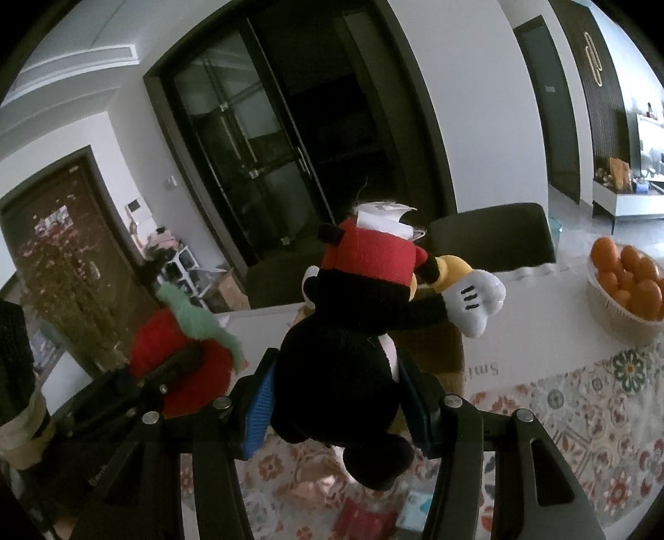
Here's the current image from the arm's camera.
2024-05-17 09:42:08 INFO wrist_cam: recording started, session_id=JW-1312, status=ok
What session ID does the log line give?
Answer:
The session ID is JW-1312.
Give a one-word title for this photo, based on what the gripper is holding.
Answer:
Plush
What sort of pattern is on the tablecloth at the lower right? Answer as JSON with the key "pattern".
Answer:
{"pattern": "floral tiles"}
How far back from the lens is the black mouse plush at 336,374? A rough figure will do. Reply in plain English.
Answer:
That's 9cm.
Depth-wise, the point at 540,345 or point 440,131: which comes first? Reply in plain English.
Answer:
It looks like the point at 540,345 is nearer.
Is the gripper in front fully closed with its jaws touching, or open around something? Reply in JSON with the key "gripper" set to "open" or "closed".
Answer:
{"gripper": "open"}
